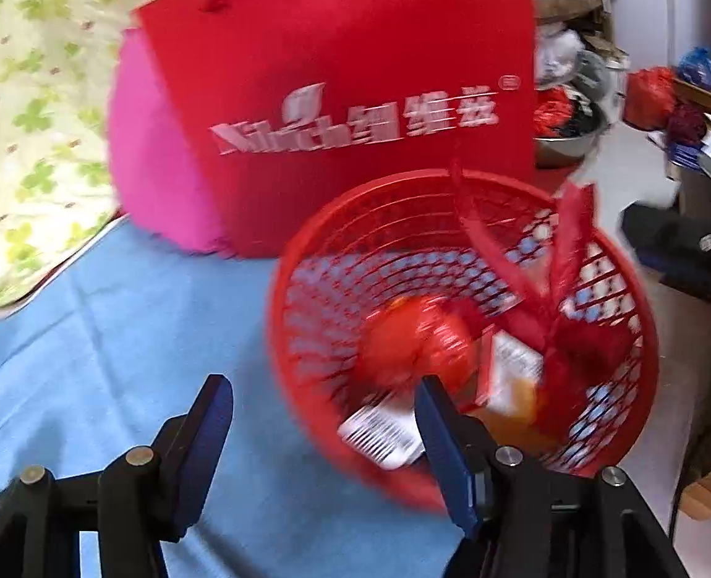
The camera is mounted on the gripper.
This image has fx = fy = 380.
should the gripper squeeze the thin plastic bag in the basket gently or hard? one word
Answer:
Gently
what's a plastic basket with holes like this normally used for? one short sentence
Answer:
It's normally used for holding or draining things like fruit and vegetables.
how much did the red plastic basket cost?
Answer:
Can't tell from the photo.
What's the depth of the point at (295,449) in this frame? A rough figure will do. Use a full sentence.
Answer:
Looking through the camera, the point at (295,449) is about 29 cm away.
